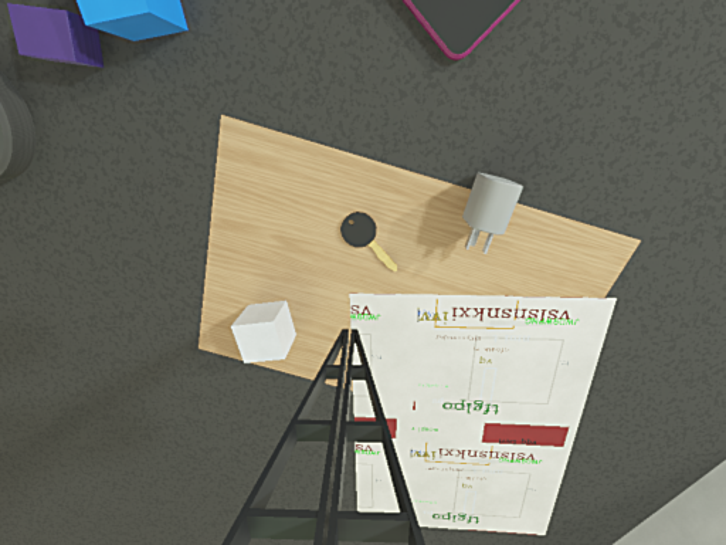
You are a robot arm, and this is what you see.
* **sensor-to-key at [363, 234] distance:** 0.261 meters
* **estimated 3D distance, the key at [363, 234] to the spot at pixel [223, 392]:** 0.217 meters
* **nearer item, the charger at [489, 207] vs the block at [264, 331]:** the charger
